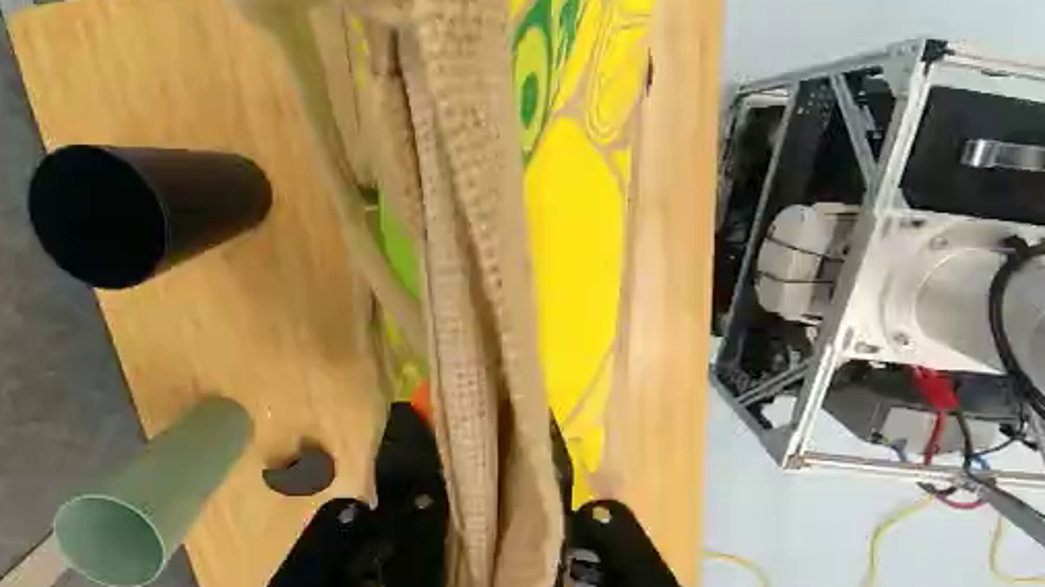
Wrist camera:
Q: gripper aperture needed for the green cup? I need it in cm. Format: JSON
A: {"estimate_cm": 7.7}
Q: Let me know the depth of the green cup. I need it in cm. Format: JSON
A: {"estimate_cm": 37.8}
